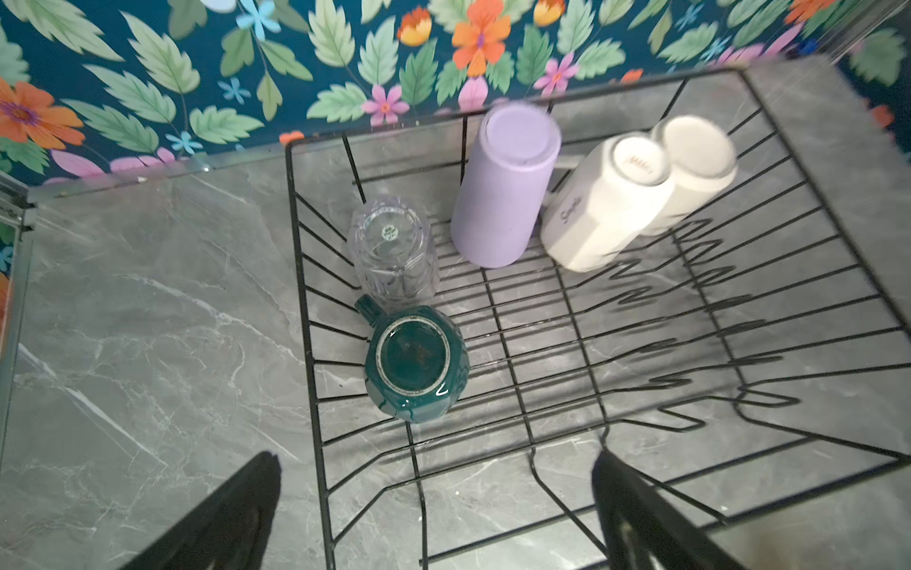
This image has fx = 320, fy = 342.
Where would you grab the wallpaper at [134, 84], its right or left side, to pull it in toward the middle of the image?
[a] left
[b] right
[b] right

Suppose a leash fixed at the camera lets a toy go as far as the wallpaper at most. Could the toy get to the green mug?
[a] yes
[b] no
[a] yes

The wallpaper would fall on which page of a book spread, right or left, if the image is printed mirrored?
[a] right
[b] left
[a] right

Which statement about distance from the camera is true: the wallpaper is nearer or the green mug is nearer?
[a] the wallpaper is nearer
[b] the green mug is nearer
[b] the green mug is nearer

